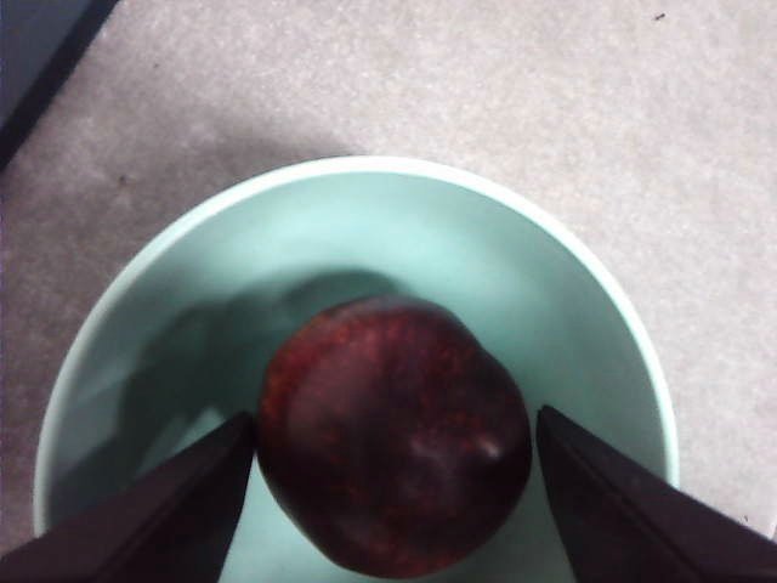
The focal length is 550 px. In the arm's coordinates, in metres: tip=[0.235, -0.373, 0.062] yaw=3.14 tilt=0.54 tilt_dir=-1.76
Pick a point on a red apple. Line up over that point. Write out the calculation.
Red apple: at (395, 446)
Where the gripper would land: (402, 424)
Error right in the picture ~ -0.005 m
Error up in the picture ~ -0.002 m
Picture right, in the arm's axes = (cos(yaw), sin(yaw)) = (cos(3.14), sin(3.14)) = (-1.000, 0.002)
Picture up, in the arm's axes = (-sin(yaw), cos(yaw)) = (-0.002, -1.000)
Move = error right * picture right + error up * picture up = -0.005 * (-1.000, 0.002) + (-0.002) * (-0.002, -1.000) = (0.005, 0.002) m
New position = tip + move = (0.235, -0.373) + (0.005, 0.002) = (0.240, -0.371) m
Distance to move = sqrt(0.005**2 + 0.002**2) = 0.005 m
Already lined up (within 0.02 m)? 0.005 < 0.02, so yes
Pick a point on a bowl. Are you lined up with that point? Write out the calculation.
Bowl: at (171, 351)
Where the gripper would land: (402, 424)
Error right in the picture ~ -0.053 m
Error up in the picture ~ 0.017 m
Picture right, in the arm's axes = (cos(yaw), sin(yaw)) = (cos(3.14), sin(3.14)) = (-1.000, 0.002)
Picture up, in the arm's axes = (-sin(yaw), cos(yaw)) = (-0.002, -1.000)
Move = error right * picture right + error up * picture up = -0.053 * (-1.000, 0.002) + 0.017 * (-0.002, -1.000) = (0.053, -0.017) m
New position = tip + move = (0.235, -0.373) + (0.053, -0.017) = (0.288, -0.390) m
Distance to move = sqrt(0.053**2 + (-0.017)**2) = 0.056 m
Lined up (within 0.02 m)? 0.056 >= 0.02, so no
